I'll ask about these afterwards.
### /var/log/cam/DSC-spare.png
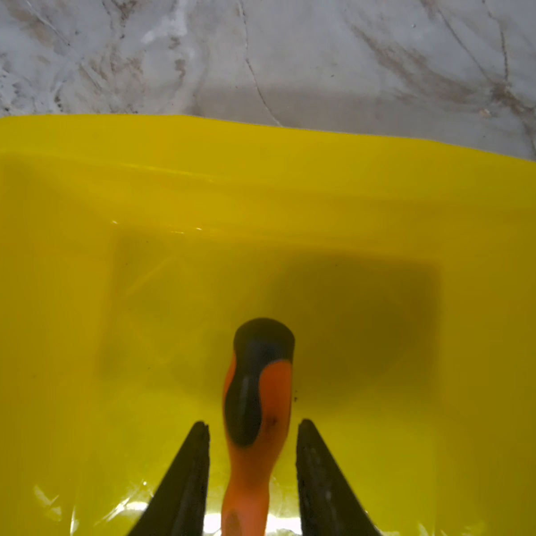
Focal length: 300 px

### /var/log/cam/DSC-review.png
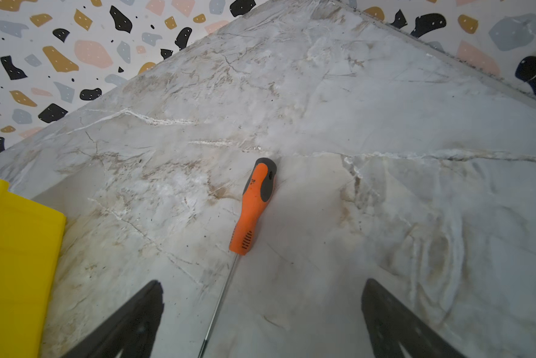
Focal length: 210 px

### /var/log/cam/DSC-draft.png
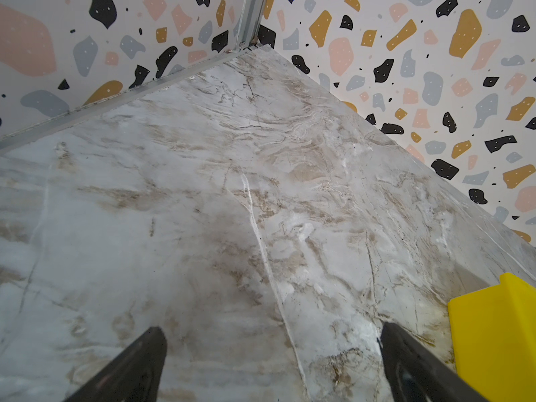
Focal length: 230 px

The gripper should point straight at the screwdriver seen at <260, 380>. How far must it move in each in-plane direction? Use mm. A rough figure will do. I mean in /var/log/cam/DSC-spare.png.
3 mm to the right / 26 mm up
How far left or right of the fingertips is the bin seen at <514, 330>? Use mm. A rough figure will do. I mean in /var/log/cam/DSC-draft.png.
228 mm to the right
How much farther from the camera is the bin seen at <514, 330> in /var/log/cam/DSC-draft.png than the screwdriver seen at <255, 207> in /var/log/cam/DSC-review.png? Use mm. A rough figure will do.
36 mm
